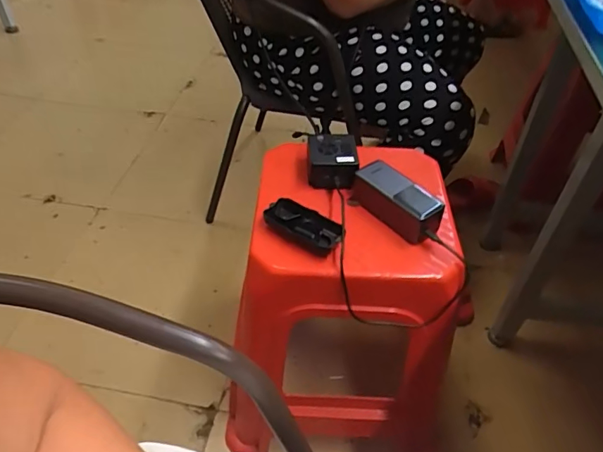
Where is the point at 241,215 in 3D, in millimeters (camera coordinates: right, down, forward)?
(-217, -37, 1770)

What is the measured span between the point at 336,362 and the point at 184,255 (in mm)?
528

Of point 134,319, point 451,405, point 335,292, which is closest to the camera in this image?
point 134,319

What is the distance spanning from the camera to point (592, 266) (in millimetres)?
1258

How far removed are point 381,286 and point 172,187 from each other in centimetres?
108.8

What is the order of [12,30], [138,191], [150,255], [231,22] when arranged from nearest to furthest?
[231,22], [150,255], [138,191], [12,30]

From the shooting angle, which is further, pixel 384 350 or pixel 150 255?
pixel 150 255

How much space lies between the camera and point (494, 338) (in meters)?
1.140

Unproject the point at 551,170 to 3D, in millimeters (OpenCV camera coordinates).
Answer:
(610, -136, 1199)

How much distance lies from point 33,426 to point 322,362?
0.821 metres

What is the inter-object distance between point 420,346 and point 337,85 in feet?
1.922

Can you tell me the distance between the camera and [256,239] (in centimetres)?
68.4

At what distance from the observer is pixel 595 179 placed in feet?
2.590

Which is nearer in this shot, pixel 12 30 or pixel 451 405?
pixel 451 405

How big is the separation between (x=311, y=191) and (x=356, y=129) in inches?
15.31

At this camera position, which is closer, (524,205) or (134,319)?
(134,319)

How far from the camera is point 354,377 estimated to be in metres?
1.042

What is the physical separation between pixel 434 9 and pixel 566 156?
488 mm

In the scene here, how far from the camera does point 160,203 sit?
1.499 m

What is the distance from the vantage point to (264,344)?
0.712 metres

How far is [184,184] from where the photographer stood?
5.268 ft

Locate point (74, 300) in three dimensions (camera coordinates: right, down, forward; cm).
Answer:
(-17.8, 5.9, 38.5)

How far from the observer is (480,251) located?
138.3cm
